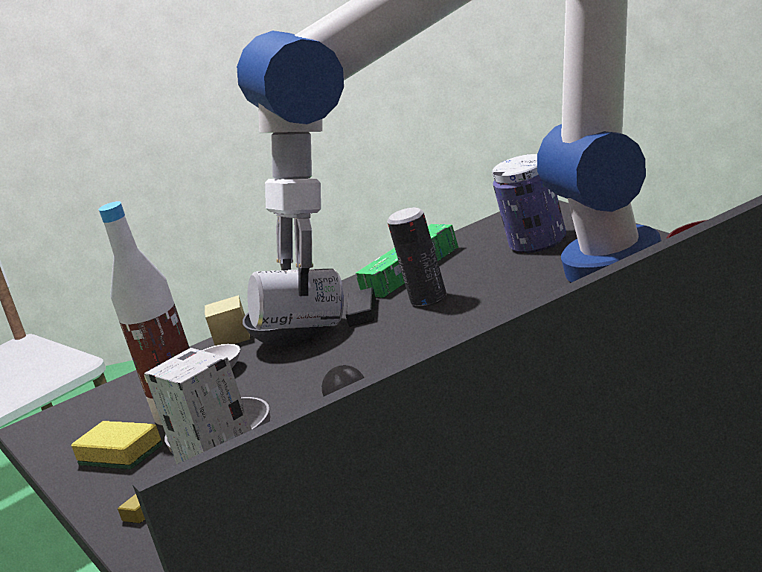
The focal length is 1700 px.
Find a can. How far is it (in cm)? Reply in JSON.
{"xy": [417, 257], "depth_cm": 236.5}
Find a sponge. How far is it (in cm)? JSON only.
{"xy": [117, 445], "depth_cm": 215.6}
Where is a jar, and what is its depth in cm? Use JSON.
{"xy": [527, 205], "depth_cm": 244.6}
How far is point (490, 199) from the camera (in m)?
4.684
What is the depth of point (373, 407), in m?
1.552
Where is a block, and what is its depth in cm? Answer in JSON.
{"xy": [361, 307], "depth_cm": 240.8}
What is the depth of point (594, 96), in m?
2.227
